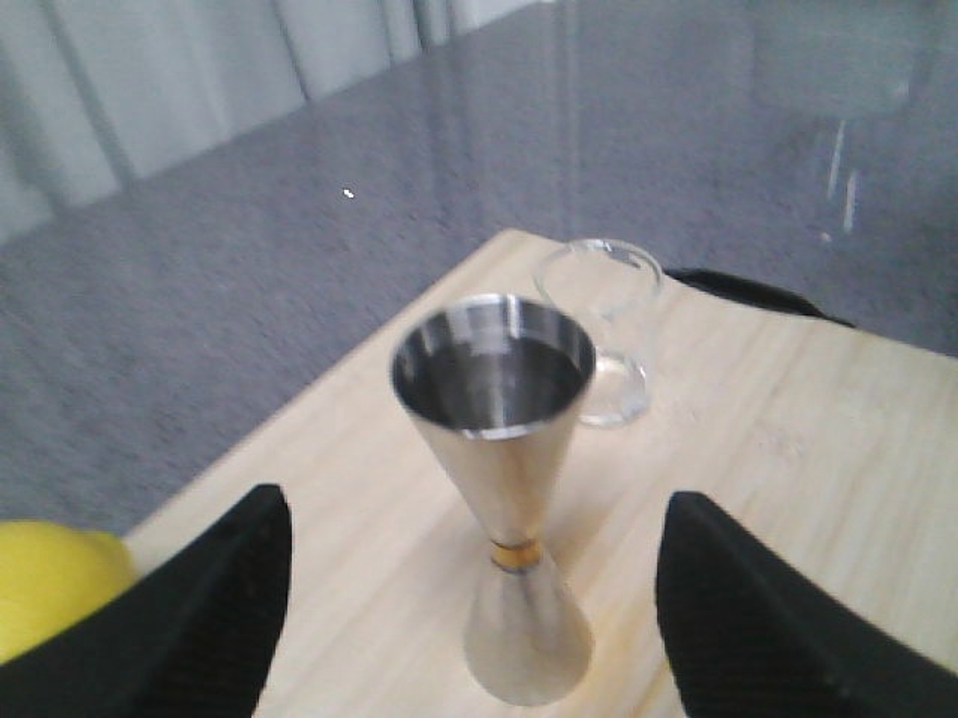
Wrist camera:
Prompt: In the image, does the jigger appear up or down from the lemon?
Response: Up

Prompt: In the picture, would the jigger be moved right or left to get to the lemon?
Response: Left

